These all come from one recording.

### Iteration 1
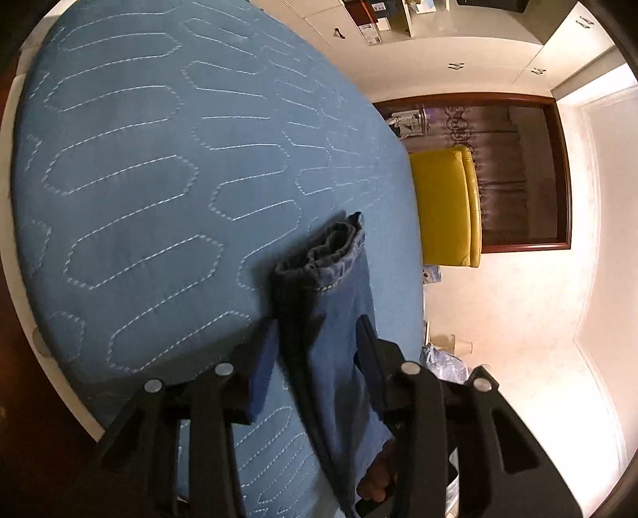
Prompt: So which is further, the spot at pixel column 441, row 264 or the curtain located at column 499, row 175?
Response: curtain located at column 499, row 175

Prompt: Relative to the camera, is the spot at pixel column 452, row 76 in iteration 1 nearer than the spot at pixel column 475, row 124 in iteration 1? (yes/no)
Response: Yes.


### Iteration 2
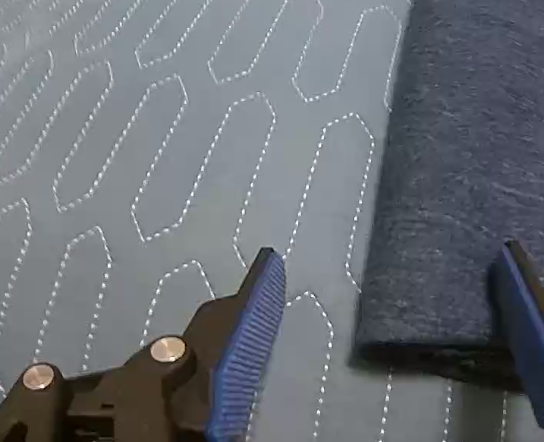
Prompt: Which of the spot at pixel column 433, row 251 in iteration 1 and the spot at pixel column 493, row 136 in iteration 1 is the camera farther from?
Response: spot at pixel column 493, row 136 in iteration 1

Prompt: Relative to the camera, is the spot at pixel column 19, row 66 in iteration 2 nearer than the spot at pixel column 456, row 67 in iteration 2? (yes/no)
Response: No.

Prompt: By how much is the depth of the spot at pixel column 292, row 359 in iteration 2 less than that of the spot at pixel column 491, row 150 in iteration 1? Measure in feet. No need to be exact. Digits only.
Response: 7

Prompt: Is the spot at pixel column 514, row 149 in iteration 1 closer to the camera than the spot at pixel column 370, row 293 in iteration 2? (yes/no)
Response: No.

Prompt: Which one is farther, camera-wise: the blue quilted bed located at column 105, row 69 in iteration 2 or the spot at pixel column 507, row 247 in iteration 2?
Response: blue quilted bed located at column 105, row 69 in iteration 2

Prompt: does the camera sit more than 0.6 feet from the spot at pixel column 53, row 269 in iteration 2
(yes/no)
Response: No.

